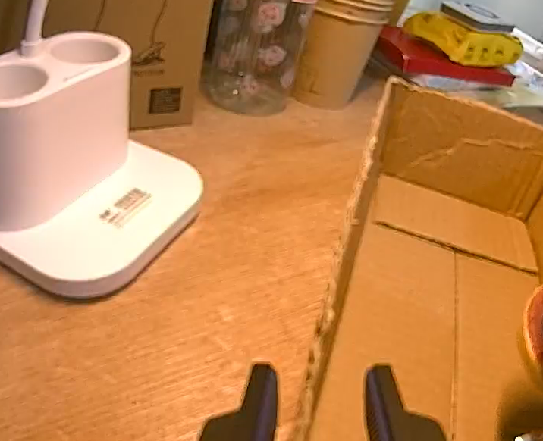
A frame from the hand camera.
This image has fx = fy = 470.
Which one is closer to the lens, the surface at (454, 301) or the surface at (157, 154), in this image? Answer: the surface at (454, 301)
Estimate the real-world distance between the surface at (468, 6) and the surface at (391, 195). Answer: 33.0 cm
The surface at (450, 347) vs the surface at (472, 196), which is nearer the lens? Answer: the surface at (450, 347)
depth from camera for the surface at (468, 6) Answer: 45.3 cm
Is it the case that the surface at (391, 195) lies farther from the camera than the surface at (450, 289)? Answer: yep
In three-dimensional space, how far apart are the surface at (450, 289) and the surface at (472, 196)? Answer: 8.9 cm
